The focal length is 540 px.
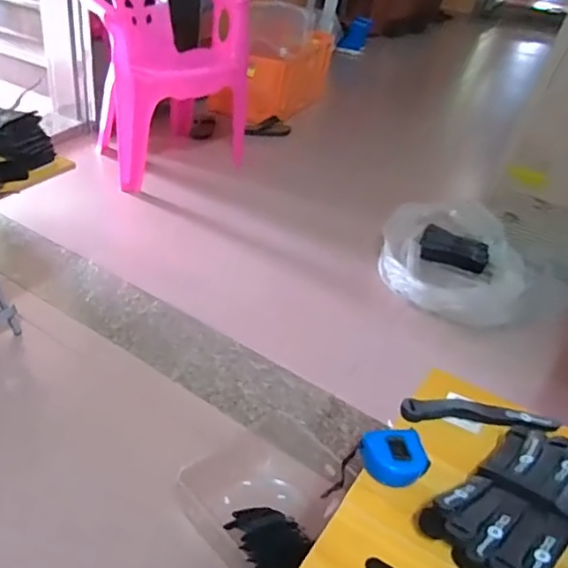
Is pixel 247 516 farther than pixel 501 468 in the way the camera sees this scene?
Yes

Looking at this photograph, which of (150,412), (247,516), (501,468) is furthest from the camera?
(150,412)

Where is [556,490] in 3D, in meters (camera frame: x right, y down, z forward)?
(0.278, 0.230, 0.652)

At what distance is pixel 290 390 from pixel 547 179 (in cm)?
108.0

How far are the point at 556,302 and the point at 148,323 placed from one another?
1.352 meters

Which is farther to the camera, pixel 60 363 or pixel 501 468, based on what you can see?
pixel 60 363

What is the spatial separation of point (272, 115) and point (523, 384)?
5.760 ft

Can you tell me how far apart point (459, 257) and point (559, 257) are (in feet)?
0.924

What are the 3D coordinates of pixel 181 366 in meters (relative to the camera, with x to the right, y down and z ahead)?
(-0.295, 0.233, 1.463)

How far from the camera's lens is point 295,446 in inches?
50.48

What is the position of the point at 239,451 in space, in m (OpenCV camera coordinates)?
(-0.117, 0.404, 1.271)

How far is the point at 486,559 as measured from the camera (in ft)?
1.956

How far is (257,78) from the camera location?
2.792 meters

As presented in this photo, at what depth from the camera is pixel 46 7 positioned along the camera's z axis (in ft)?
7.773

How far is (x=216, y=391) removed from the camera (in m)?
1.406

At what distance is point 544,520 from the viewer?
62.4 cm

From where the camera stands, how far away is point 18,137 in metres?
1.108

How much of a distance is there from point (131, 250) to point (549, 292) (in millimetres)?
1479

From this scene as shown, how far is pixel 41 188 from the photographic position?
2226 millimetres

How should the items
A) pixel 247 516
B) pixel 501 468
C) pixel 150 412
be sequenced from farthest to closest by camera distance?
pixel 150 412 → pixel 247 516 → pixel 501 468

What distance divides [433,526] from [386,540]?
0.175 ft

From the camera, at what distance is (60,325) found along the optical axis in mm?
1474
